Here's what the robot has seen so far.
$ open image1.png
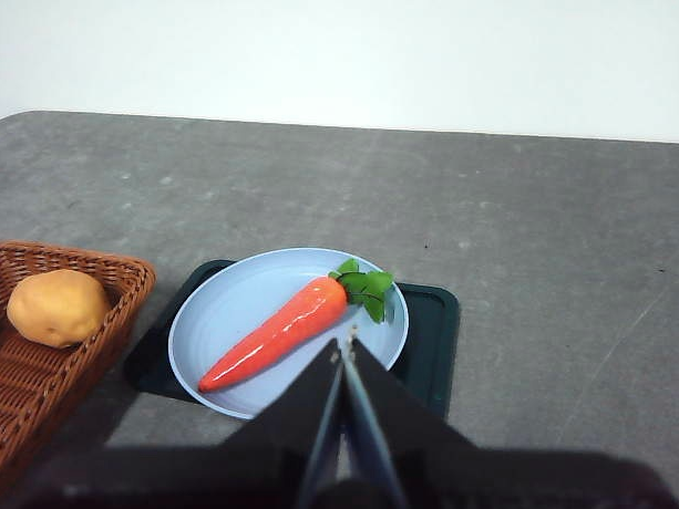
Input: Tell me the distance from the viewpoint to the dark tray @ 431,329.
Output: 433 millimetres
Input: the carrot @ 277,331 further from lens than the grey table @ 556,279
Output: nope
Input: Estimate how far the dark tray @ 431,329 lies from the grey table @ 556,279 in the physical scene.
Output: 143 millimetres
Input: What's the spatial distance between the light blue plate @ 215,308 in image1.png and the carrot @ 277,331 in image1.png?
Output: 81 millimetres
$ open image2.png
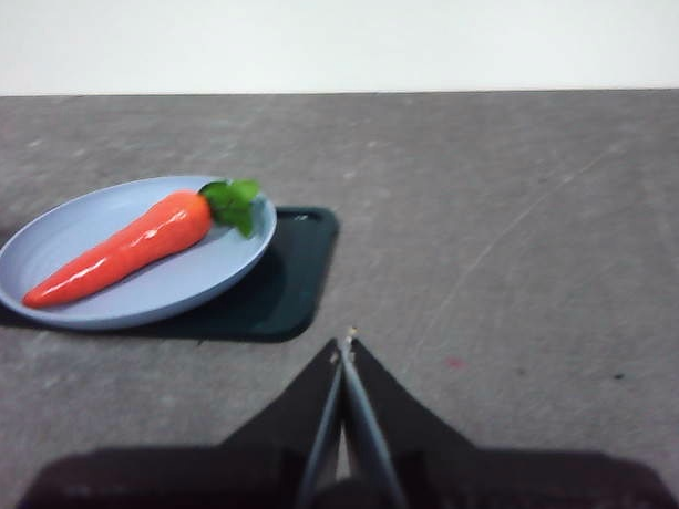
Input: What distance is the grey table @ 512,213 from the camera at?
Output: 430 millimetres
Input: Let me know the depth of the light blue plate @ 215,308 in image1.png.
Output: 452 millimetres
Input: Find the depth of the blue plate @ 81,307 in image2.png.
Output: 340 millimetres
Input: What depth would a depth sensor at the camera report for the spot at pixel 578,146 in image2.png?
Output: 533 millimetres
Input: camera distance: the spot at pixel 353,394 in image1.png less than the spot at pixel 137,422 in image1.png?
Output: yep
